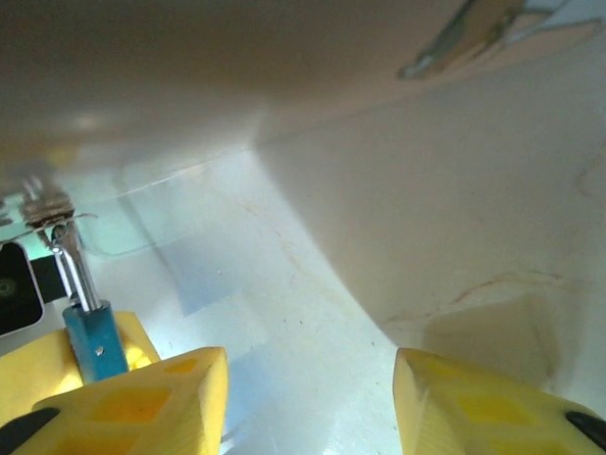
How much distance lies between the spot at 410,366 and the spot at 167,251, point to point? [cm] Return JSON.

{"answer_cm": 18.9}

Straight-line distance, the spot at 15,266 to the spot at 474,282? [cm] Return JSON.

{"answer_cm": 19.8}

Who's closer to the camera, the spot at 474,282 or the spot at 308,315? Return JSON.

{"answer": "spot at 474,282"}

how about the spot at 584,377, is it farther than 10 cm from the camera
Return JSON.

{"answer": false}

